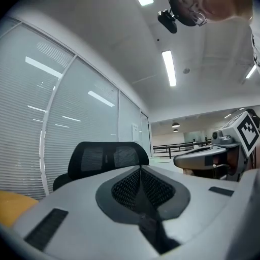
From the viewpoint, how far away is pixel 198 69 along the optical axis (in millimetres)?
1613

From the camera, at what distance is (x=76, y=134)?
31.02 inches

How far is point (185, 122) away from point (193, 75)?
2.629 meters

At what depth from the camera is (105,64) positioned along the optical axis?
1275 mm

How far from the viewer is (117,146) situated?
39.7cm

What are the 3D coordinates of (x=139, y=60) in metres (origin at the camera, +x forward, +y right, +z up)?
(1.603, 0.193, 1.865)

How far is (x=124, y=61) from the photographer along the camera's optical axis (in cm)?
164.6

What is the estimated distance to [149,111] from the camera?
10.778 feet

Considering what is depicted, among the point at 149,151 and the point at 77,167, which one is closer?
the point at 77,167

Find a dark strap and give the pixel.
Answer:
(149, 228)

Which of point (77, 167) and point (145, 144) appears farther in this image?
point (145, 144)

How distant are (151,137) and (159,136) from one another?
1.695 m

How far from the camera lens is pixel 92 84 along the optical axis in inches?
40.32

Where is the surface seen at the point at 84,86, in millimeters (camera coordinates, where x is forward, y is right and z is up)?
(922, -640, 601)

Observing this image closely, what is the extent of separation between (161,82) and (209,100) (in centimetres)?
210.7

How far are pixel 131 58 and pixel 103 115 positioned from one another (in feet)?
5.678

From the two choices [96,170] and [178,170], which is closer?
[96,170]

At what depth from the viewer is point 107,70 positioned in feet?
4.386
